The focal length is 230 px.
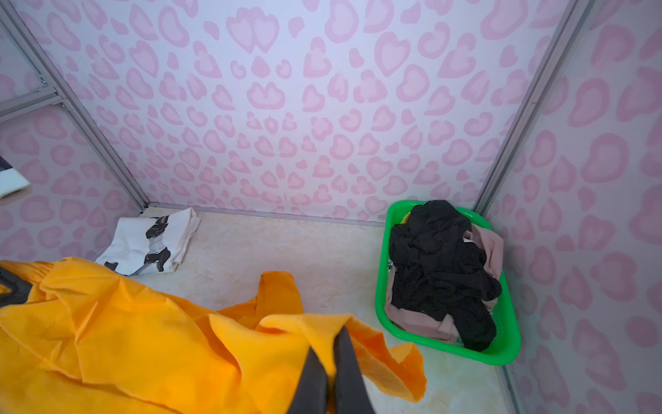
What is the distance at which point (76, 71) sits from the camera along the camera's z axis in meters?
0.625

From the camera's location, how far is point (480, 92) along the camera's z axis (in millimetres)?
502

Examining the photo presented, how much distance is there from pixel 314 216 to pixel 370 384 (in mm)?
468

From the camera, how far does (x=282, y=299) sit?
0.554 metres

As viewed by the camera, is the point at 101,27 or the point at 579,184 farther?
the point at 101,27

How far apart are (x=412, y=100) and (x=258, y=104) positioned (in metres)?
0.382

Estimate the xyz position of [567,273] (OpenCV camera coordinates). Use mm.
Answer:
(419, 110, 405)

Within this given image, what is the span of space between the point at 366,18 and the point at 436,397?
0.707 meters

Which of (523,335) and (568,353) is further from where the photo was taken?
(523,335)

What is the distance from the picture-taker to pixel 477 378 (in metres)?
0.464

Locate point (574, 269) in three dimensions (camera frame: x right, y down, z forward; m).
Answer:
(0.418, 0.101, 0.393)

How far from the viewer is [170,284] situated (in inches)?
25.37

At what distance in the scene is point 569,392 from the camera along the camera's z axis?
0.387m

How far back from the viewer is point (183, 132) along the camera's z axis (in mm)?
686

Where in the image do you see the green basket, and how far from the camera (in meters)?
(509, 346), 0.412 meters

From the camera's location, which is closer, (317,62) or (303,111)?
(317,62)

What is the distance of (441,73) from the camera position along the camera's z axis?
49.2cm

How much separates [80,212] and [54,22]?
47.1 cm
